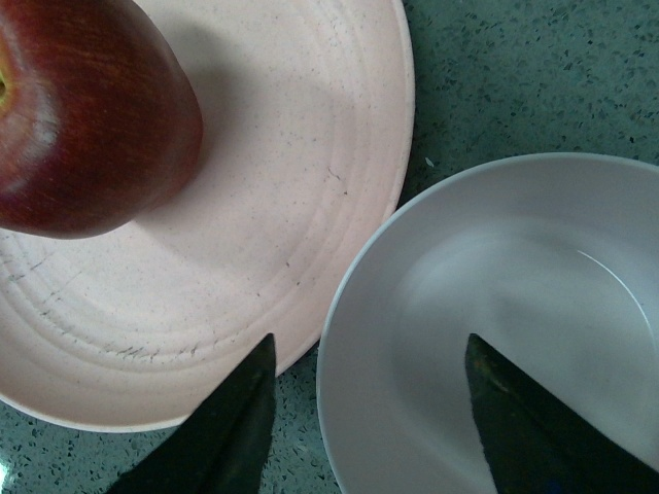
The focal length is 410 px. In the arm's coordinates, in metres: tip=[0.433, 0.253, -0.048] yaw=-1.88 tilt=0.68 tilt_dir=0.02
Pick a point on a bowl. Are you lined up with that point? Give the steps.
Bowl: pixel (493, 310)
Spot straight below the gripper: (382, 332)
Gap right in the image: about 0.037 m
Gap up in the image: about 0.008 m
Image right, in the arm's axes = (cos(yaw), sin(yaw)) = (cos(-1.88), sin(-1.88)) = (-0.304, -0.953)
Image up, in the arm's axes = (-sin(yaw), cos(yaw)) = (0.953, -0.304)
Move = gap right * image right + gap up * image up = 0.037 * (-0.304, -0.953) + 0.008 * (0.953, -0.304) = (-0.004, -0.038) m
Target = tip + move = (0.433, 0.253) + (-0.004, -0.038) = (0.429, 0.215) m
Distance to move = sqrt((-0.004)^2 + (-0.038)^2) = 0.038 m
Lined up (within 0.02 m)? 0.038 >= 0.02, so no
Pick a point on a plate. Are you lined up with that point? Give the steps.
Plate: pixel (310, 186)
Spot straight below the gripper: (382, 332)
Gap right in the image: about -0.029 m
Gap up in the image: about 0.054 m
Image right, in the arm's axes = (cos(yaw), sin(yaw)) = (cos(-1.88), sin(-1.88)) = (-0.304, -0.953)
Image up, in the arm's axes = (-sin(yaw), cos(yaw)) = (0.953, -0.304)
Move = gap right * image right + gap up * image up = -0.029 * (-0.304, -0.953) + 0.054 * (0.953, -0.304) = (0.060, 0.011) m
Target = tip + move = (0.433, 0.253) + (0.060, 0.011) = (0.493, 0.264) m
Distance to move = sqrt(0.060^2 + 0.011^2) = 0.061 m
Lined up (within 0.02 m)? 0.061 >= 0.02, so no
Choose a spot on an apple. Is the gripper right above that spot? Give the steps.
Apple: pixel (93, 125)
Spot straight below the gripper: (382, 332)
Gap right in the image: about -0.069 m
Gap up in the image: about 0.055 m
Image right, in the arm's axes = (cos(yaw), sin(yaw)) = (cos(-1.88), sin(-1.88)) = (-0.304, -0.953)
Image up, in the arm's axes = (-sin(yaw), cos(yaw)) = (0.953, -0.304)
Move = gap right * image right + gap up * image up = -0.069 * (-0.304, -0.953) + 0.055 * (0.953, -0.304) = (0.073, 0.049) m
Target = tip + move = (0.433, 0.253) + (0.073, 0.049) = (0.506, 0.302) m
Distance to move = sqrt(0.073^2 + 0.049^2) = 0.088 m
Lined up (within 0.02 m)? 0.088 >= 0.02, so no
